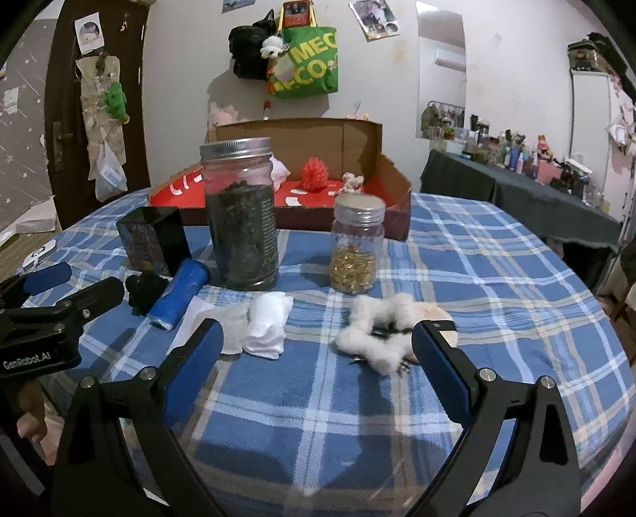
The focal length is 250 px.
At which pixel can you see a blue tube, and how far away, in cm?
(179,294), 18.0 cm

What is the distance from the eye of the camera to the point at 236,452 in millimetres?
91

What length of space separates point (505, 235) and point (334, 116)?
1125 millimetres

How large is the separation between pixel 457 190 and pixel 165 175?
1754 mm

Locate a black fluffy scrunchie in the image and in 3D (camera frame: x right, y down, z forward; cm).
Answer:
(145, 292), at (-14.1, 3.2, 16.6)

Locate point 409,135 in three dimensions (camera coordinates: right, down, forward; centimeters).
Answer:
(51.0, -64.8, 116.5)

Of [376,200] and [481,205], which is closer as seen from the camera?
[376,200]

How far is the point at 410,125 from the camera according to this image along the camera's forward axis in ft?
3.72

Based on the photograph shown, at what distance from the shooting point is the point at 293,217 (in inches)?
11.01

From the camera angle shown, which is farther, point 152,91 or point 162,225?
point 152,91

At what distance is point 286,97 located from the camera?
1.03 metres

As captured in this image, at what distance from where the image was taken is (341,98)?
1.11m

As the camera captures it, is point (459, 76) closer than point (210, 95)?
Yes

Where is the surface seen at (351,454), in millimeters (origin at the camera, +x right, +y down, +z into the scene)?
(18, 102, 93)

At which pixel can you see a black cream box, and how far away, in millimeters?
(153, 243), 196 millimeters

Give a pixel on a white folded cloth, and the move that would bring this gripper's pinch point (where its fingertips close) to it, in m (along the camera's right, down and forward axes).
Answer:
(268, 324), offset (-0.032, 0.010, 0.027)

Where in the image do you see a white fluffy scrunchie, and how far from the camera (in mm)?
(378, 332), 161 mm

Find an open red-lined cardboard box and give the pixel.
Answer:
[394,203]

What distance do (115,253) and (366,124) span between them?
0.50 meters

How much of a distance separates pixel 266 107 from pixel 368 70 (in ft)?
1.92

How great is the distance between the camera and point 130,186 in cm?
124.3

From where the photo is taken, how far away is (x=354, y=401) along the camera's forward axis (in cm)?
12.2

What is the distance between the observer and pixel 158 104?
1155 mm
